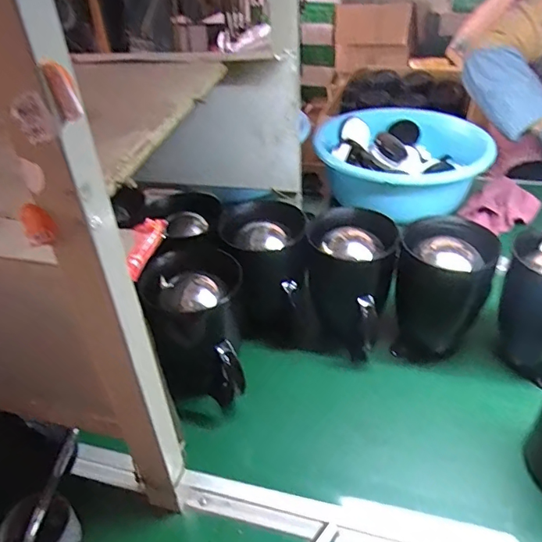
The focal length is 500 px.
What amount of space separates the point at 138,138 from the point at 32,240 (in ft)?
0.81

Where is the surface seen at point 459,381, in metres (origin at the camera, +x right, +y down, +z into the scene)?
(0.269, 0.158, 0.708)

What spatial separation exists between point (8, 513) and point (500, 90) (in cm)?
114.9

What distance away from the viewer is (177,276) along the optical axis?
2.096ft

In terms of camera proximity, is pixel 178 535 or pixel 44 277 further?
pixel 178 535

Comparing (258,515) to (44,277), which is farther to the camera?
(258,515)

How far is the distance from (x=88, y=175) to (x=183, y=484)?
0.40 meters

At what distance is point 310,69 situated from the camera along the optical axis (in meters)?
2.53

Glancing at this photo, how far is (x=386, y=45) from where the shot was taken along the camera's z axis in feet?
7.50

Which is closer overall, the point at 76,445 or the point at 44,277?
the point at 44,277

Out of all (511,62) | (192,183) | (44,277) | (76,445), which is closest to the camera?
(44,277)

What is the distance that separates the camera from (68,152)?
0.31 metres

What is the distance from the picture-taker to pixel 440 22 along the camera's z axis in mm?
2560

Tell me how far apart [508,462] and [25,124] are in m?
0.63

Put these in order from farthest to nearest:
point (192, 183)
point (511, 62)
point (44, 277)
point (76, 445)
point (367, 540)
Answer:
point (511, 62), point (192, 183), point (76, 445), point (367, 540), point (44, 277)

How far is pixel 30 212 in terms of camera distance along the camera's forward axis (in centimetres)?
33.9

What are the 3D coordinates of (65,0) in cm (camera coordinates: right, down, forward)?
(-44.9, -59.3, 108.5)

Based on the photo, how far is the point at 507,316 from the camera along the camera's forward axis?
697 mm

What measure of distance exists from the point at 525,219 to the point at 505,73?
34.3 cm

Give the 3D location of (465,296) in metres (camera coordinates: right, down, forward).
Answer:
(0.256, 0.033, 0.652)

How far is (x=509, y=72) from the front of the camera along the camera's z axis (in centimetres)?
106.8

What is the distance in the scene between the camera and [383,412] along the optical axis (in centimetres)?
68.0

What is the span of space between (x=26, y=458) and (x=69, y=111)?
1.428ft
